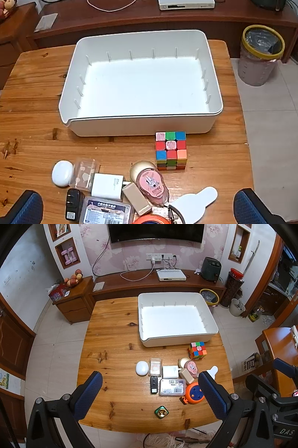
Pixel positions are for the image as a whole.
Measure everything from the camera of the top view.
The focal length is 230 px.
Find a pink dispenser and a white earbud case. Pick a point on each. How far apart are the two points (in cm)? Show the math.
Pink dispenser: at (154, 186), depth ≈ 39.2 cm
White earbud case: at (63, 173), depth ≈ 42.8 cm
Difference in the image plane ≈ 17.6 cm
Depth difference = 42.8 − 39.2 = 3.6 cm
Straight-line distance = √(difference in the image plane² + depth difference²) = √(17.6² + 3.6²) = 18.0 cm
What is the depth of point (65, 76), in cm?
59.2
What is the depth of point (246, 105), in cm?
122.6
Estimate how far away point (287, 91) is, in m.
1.241
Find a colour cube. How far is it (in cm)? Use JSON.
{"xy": [171, 150], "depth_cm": 39.6}
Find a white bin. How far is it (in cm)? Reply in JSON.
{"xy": [143, 127], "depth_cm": 43.8}
